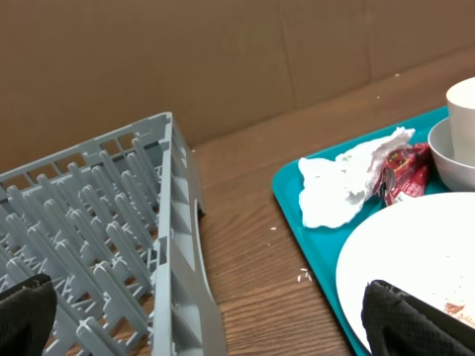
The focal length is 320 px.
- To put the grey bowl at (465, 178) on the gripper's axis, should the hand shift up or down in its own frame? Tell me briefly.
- You'd move down.
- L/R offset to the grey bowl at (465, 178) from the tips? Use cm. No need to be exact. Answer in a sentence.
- The left/right displacement of the grey bowl at (465, 178) relative to the tool tip is 22 cm right.
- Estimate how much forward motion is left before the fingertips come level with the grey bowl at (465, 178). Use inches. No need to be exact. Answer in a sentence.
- In the pointing direction, the distance still to close between the jaws and the grey bowl at (465, 178) is 7 in.
